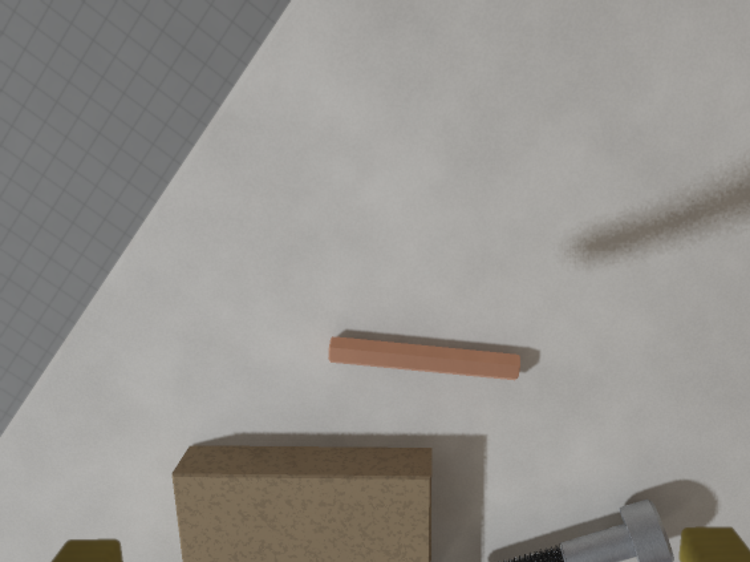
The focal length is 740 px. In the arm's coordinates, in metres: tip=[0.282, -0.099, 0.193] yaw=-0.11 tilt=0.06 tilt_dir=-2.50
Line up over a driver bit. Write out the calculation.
Driver bit: pixel (424, 358)
Going straight down, the gripper lands at: (416, 351)
Offset right in the image ≈ 0.002 m
Offset up in the image ≈ -0.002 m
Image right, in the arm's axes = (cos(yaw), sin(yaw)) = (cos(-0.11), sin(-0.11)) = (0.994, -0.110)
Image up, in the arm's axes = (-sin(yaw), cos(yaw)) = (0.110, 0.994)
Move = offset right × image right + offset up × image up = 0.002 × (0.994, -0.110) + (-0.002) × (0.110, 0.994) = (0.002, -0.002) m
New position = tip + move = (0.282, -0.099) + (0.002, -0.002) = (0.284, -0.101) m
Length of the move = √(0.002² + (-0.002)²) = 0.003 m
Lined up before the move (within 0.02 m)? 0.003 < 0.02, so yes
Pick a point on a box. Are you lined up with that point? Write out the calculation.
Box: pixel (305, 528)
Going straight down, the gripper lands at: (416, 351)
Offset right in the image ≈ -0.037 m
Offset up in the image ≈ -0.057 m
Image right, in the arm's axes = (cos(yaw), sin(yaw)) = (cos(-0.11), sin(-0.11)) = (0.994, -0.110)
Image up, in the arm's axes = (-sin(yaw), cos(yaw)) = (0.110, 0.994)
Move = offset right × image right + offset up × image up = -0.037 × (0.994, -0.110) + (-0.057) × (0.110, 0.994) = (-0.043, -0.053) m
New position = tip + move = (0.282, -0.099) + (-0.043, -0.053) = (0.239, -0.152) m
Length of the move = √((-0.043)² + (-0.053)²) = 0.068 m
Lined up (within 0.02 m)? 0.068 ≥ 0.02, so no
